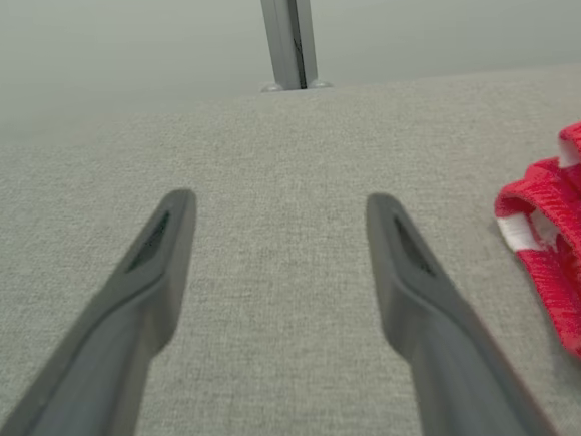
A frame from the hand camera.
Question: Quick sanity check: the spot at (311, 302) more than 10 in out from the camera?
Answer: no

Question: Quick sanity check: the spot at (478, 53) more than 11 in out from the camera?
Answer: yes

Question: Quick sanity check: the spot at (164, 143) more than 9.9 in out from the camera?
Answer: yes

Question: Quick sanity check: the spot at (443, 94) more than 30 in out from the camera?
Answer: no

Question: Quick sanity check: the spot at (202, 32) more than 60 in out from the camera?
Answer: no

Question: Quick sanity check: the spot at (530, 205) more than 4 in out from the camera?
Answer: yes

